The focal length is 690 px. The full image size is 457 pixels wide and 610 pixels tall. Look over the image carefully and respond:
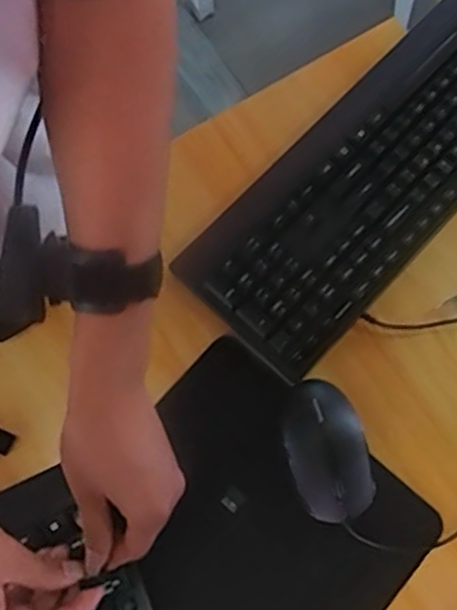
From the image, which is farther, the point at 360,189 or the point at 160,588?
the point at 360,189

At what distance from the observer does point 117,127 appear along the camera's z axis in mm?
365

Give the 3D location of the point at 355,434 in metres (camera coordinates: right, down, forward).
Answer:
(0.100, 0.102, 0.541)

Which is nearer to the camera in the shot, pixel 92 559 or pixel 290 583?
pixel 92 559

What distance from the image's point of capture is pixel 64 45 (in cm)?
35.2

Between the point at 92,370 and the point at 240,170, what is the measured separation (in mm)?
298

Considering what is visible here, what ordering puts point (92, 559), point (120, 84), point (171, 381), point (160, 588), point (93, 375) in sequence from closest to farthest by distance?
point (120, 84)
point (93, 375)
point (92, 559)
point (160, 588)
point (171, 381)

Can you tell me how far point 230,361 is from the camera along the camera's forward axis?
0.583m

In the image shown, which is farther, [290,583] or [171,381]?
[171,381]

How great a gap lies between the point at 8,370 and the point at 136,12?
0.353 meters

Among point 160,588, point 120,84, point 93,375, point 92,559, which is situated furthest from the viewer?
point 160,588

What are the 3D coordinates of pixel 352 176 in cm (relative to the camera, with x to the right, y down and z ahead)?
(11.1, -11.4, 60.8)

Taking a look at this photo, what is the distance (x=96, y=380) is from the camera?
0.409m

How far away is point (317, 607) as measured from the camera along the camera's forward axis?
52.2 centimetres

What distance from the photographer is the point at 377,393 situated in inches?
22.46

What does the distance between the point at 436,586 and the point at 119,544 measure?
0.243 metres

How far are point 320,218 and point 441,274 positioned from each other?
0.376ft

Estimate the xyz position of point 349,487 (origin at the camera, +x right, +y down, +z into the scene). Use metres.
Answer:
(0.093, 0.138, 0.525)

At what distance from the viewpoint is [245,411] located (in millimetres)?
560

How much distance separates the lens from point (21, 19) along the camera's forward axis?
346 millimetres

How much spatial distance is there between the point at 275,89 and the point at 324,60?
0.057m

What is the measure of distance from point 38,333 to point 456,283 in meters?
0.361

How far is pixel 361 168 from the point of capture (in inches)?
23.94
